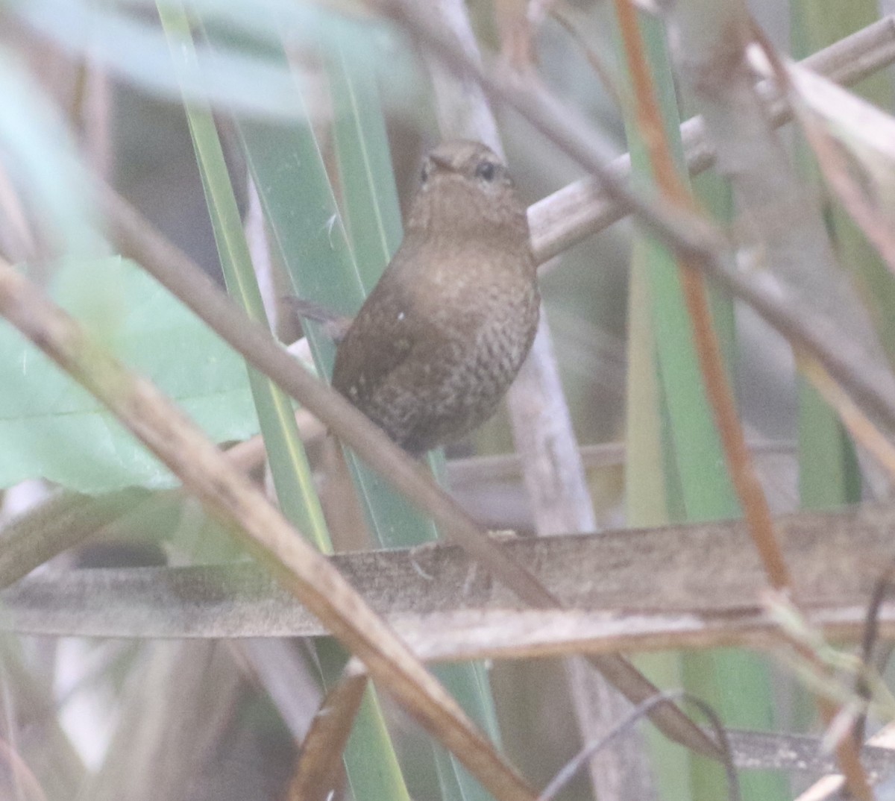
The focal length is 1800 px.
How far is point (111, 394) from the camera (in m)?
0.389
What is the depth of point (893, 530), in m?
0.430
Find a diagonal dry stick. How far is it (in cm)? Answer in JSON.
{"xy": [366, 443], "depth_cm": 42.3}
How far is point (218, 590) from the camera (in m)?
0.532
